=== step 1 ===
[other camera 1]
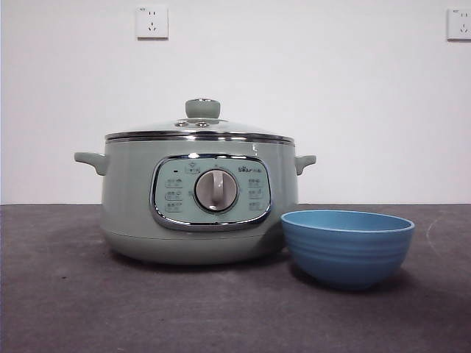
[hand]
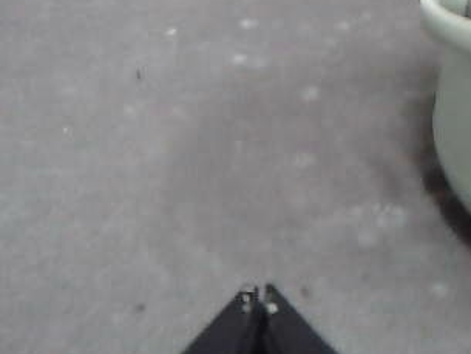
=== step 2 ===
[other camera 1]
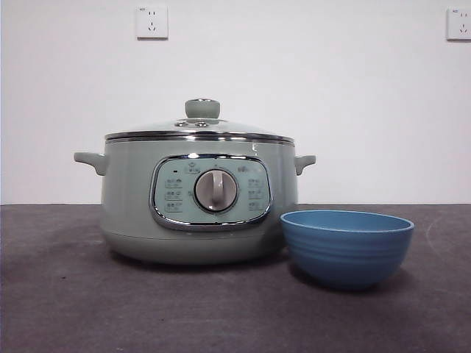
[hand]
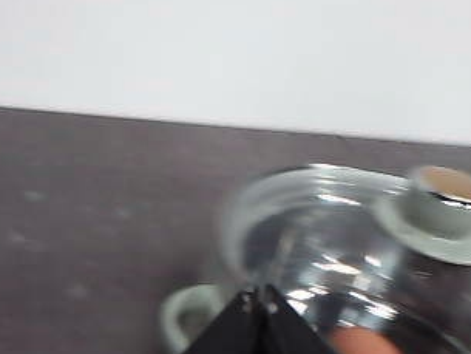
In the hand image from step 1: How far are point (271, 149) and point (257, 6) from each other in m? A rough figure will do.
0.25
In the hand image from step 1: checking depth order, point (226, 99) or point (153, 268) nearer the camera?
point (153, 268)
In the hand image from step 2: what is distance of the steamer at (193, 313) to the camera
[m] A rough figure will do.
0.37
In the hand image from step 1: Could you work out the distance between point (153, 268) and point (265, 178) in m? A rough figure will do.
0.09
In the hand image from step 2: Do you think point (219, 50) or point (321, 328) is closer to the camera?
point (321, 328)
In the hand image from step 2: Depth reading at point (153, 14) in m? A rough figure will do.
0.81
